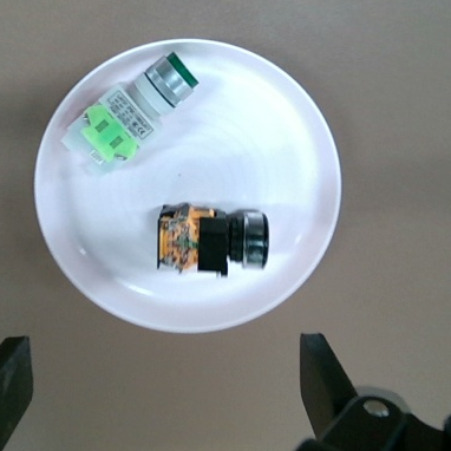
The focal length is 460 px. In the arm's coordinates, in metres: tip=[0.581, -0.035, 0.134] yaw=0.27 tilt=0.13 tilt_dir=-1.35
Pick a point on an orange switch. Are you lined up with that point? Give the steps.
Orange switch: at (213, 237)
Going straight down, the gripper lands at: (176, 228)
Error right in the image ≈ 0.022 m
Error up in the image ≈ -0.006 m
Image right, in the arm's axes = (cos(yaw), sin(yaw)) = (cos(0.27), sin(0.27)) = (0.964, 0.267)
Image up, in the arm's axes = (-sin(yaw), cos(yaw)) = (-0.267, 0.964)
Move = error right × image right + error up × image up = 0.022 × (0.964, 0.267) + (-0.006) × (-0.267, 0.964) = (0.023, 0.000) m
New position = tip + move = (0.581, -0.035) + (0.023, 0.000) = (0.604, -0.035) m
Distance to move = √(0.023² + 0.000²) = 0.023 m
Lined up (within 0.02 m)? 0.023 ≥ 0.02, so no
